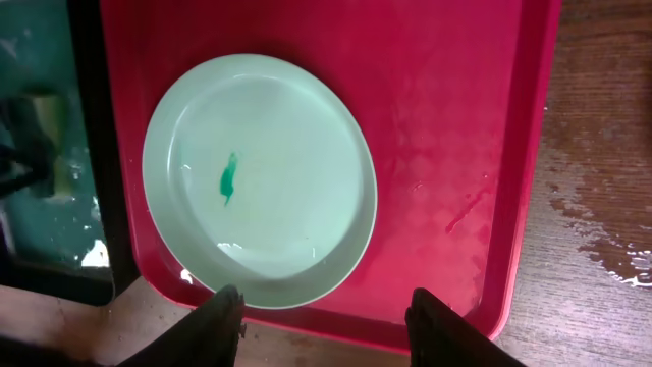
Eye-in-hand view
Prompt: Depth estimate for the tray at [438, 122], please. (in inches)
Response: Around 8.4 in.

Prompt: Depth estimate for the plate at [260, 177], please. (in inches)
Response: Around 10.1 in.

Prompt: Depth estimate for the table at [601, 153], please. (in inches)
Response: Around 7.6 in.

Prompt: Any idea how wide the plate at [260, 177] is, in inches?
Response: Around 7.6 in.

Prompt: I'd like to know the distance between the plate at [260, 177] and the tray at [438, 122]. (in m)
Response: Around 0.135 m.

